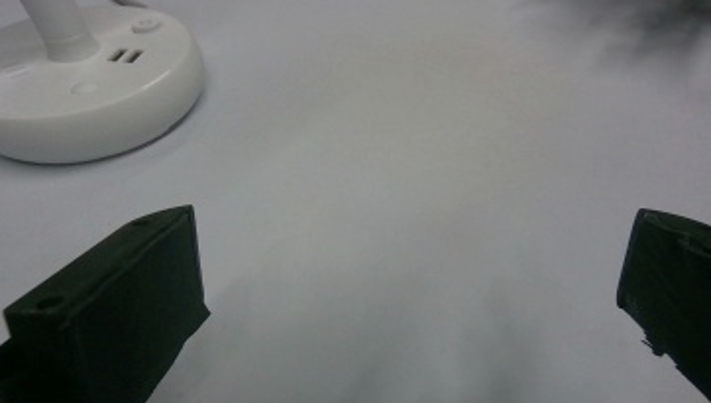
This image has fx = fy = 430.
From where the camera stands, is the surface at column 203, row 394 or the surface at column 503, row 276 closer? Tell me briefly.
The surface at column 203, row 394 is closer to the camera.

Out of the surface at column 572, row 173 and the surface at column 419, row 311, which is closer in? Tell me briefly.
The surface at column 419, row 311 is nearer the lens.

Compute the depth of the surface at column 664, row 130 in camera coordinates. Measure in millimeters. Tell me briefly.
The surface at column 664, row 130 sits about 234 millimeters away.

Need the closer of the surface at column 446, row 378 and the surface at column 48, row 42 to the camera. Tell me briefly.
That would be the surface at column 446, row 378.

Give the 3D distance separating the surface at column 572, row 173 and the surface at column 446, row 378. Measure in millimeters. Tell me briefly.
Around 127 millimeters, point to point.

